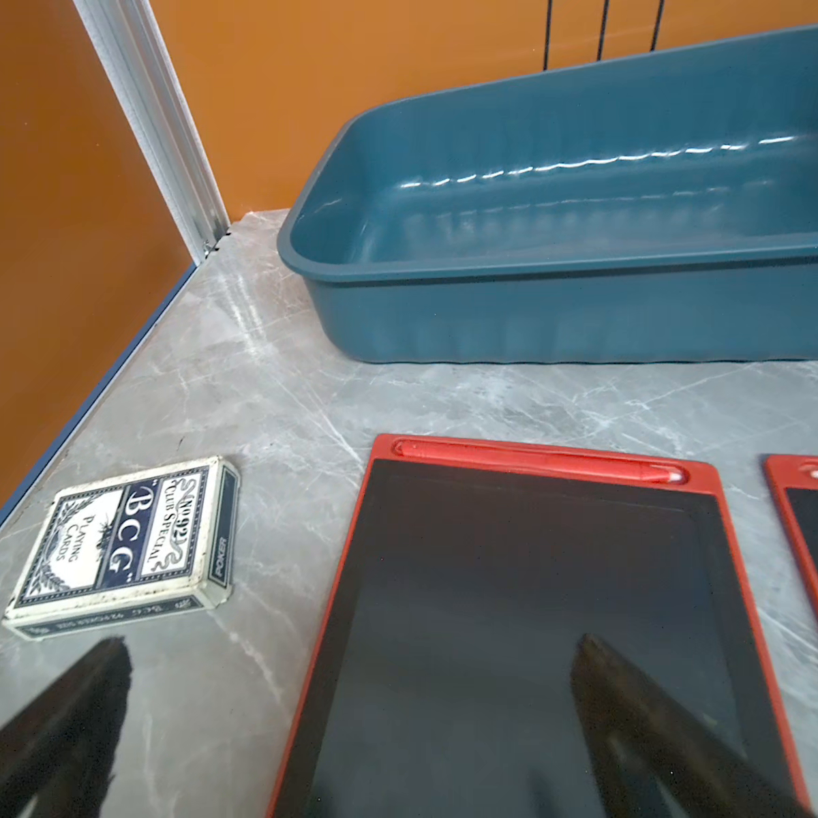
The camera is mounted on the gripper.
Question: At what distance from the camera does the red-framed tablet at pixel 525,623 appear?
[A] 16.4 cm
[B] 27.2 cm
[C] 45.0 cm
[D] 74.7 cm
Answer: A

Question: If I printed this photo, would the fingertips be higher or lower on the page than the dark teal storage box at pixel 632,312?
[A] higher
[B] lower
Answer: B

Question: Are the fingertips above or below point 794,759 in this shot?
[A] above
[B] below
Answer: A

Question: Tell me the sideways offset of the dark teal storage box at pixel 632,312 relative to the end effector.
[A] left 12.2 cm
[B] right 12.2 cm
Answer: B

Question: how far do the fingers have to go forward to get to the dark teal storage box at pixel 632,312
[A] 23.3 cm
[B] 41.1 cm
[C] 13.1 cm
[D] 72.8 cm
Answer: C

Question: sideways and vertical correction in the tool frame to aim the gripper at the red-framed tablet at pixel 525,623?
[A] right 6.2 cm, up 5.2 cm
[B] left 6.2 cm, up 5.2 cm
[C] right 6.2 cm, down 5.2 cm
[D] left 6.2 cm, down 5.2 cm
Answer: C

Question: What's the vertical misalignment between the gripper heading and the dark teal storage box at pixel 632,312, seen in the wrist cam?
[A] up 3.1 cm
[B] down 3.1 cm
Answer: A

